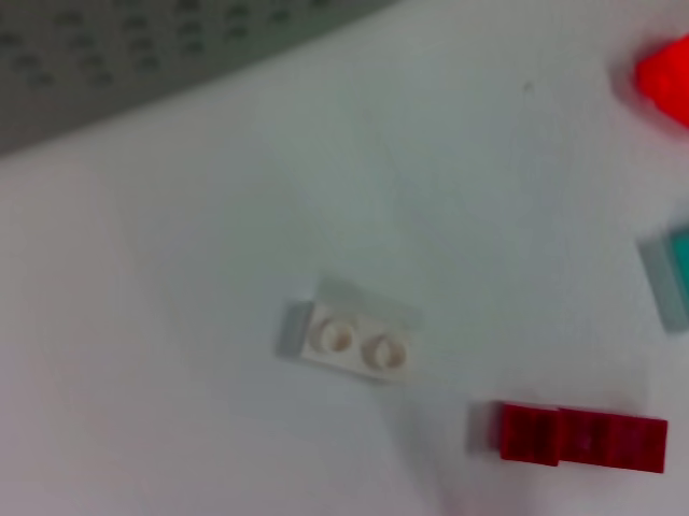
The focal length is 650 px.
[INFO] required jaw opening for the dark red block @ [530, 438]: 1.6 centimeters
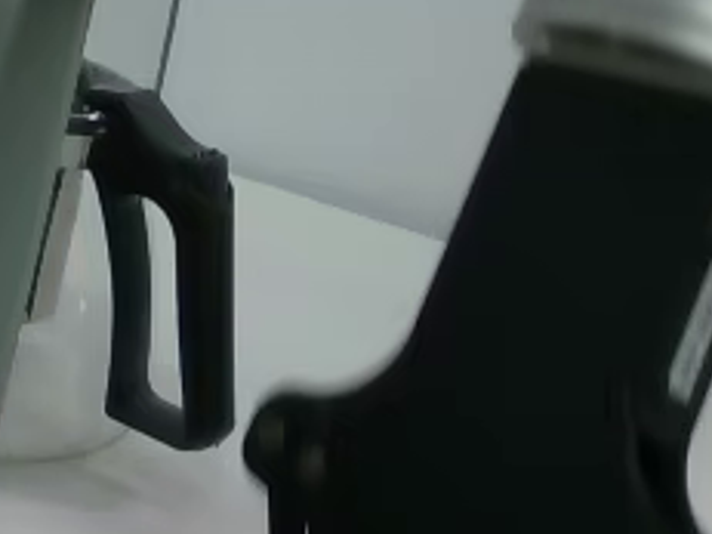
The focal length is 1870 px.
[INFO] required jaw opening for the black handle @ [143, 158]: 4.0 centimeters
